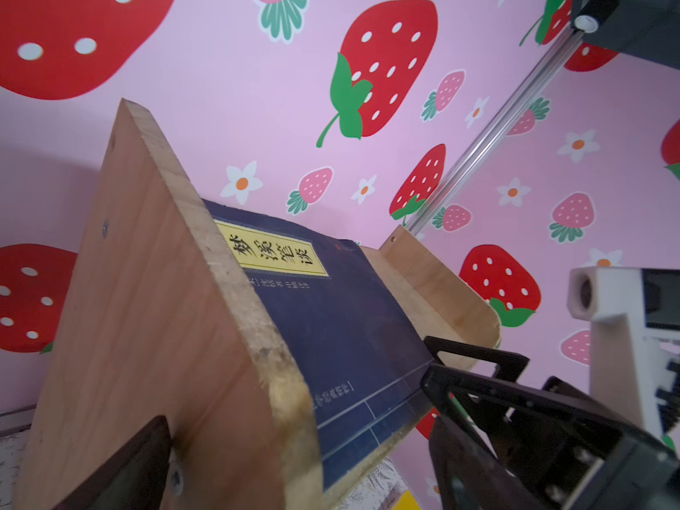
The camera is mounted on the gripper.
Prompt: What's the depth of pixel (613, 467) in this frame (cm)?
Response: I'd say 13.2 cm.

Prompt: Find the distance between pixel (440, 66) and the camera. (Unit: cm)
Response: Approximately 50.4 cm.

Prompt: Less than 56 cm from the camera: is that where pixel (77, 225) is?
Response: Yes

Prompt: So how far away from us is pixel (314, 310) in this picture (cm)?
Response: Somewhere near 18.5 cm.

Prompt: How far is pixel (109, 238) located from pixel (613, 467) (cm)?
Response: 25.0 cm

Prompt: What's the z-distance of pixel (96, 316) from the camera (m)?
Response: Its depth is about 0.133 m.

